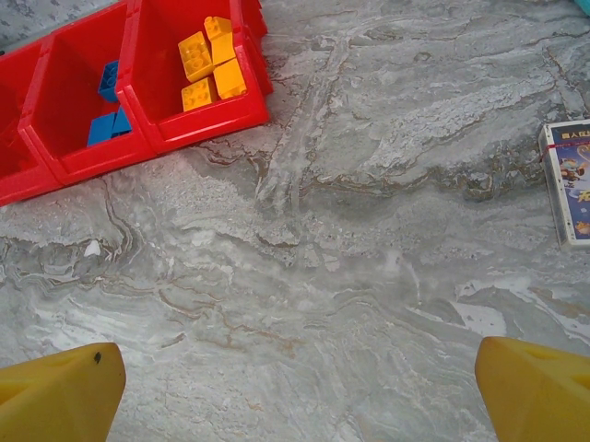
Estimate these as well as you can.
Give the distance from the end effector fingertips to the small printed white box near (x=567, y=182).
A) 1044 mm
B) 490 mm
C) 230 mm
C
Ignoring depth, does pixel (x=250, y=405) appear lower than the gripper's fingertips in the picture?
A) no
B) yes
B
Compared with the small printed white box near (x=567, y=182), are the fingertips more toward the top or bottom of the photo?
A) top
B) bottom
B
